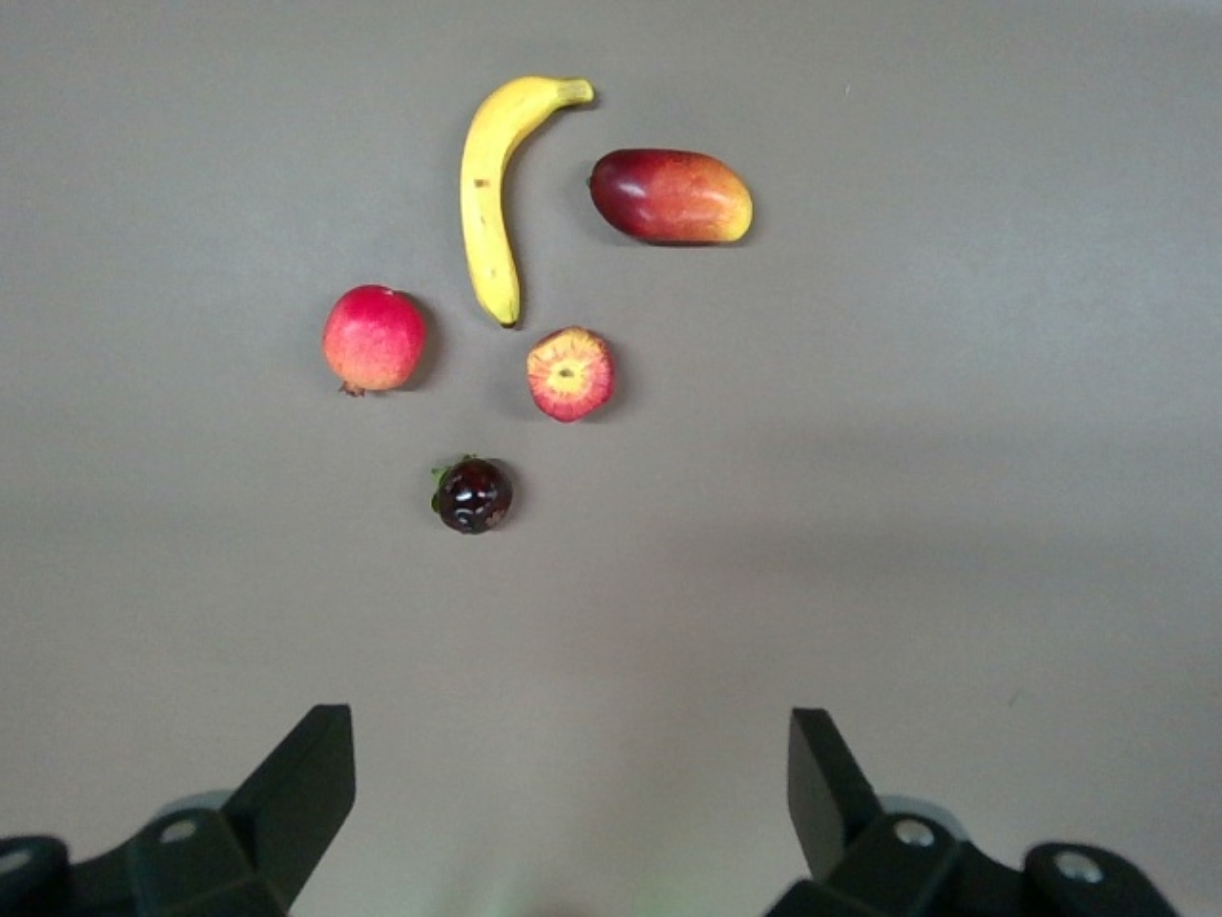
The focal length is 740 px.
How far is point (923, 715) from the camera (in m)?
0.649
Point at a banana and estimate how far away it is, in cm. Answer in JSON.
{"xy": [520, 106], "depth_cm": 54.4}
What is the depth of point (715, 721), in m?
0.656
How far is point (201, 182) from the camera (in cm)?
58.9
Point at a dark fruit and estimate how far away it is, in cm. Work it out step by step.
Location: (472, 495)
Endpoints: (471, 455), (471, 532)
Span in pixels = 532 - 455 = 77 px
Real span ≈ 6.1 cm
Depth = focal length · real span / span in pixels = 740 · 6.1 / 77 = 58.6 cm
